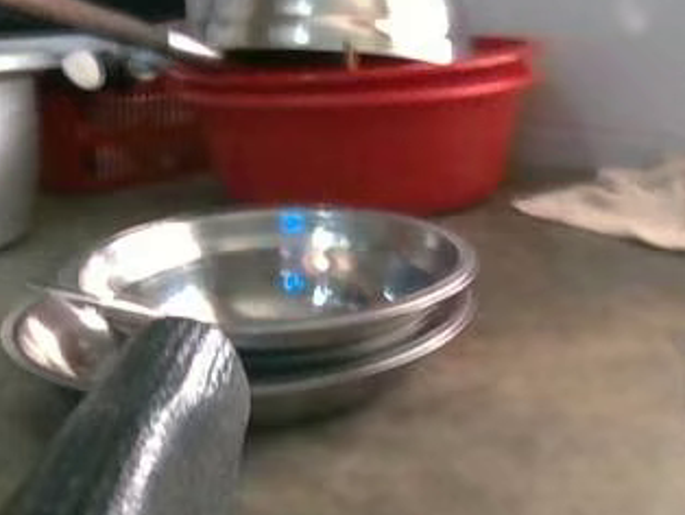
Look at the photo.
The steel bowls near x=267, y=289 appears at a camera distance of 395 millimetres.
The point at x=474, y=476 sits 282 millimetres from the camera.
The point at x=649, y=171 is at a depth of 661 millimetres.
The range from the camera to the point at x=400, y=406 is 332 millimetres.
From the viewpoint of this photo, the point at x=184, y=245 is 401 millimetres away.
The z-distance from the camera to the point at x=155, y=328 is 93 millimetres.
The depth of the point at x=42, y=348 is 337 millimetres.
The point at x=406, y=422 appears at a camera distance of 321 millimetres.
